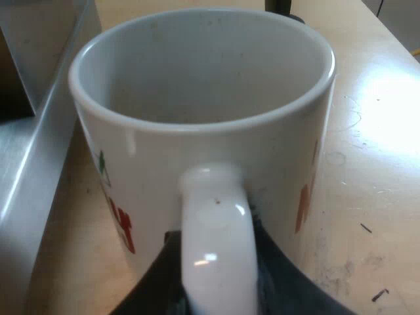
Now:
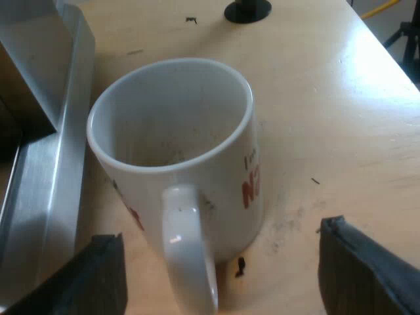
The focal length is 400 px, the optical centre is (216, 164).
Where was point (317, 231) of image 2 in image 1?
[374, 299]
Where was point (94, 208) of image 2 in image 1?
[68, 226]
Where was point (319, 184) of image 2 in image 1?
[371, 232]
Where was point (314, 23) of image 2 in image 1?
[353, 49]
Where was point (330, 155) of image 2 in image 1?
[383, 198]
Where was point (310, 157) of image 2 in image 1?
[357, 196]
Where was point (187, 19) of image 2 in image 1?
hidden
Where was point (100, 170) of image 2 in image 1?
[83, 178]
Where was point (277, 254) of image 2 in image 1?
out of view
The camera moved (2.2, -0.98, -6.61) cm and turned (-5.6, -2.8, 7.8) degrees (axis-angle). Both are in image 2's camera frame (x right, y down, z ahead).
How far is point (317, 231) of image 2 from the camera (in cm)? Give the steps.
Same point in image 1: (374, 299)
Lens distortion: small
Without the rotation = (374, 299) rotated by (5.6, 2.8, -7.8) degrees = (407, 236)
Parallax in x = 407 - 317 = 90 px
Pixels from centre = 407 - 216 = 191 px
Depth = (focal length × move right - pixels from centre × move ahead) / parallax = (400 × 2.2 - 191 × (-6.61)) / 90 = (880 - (-1262.51)) / 90 = 2142.51 / 90 = 23.8 cm
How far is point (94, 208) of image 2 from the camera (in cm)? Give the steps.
Same point in image 1: (68, 226)
Lens distortion: small
Without the rotation = (68, 226) rotated by (5.6, 2.8, -7.8) degrees = (98, 203)
Parallax in y = 203 - 208 = -5 px, too small to triangulate
Depth by eye ≈ 28.0 cm
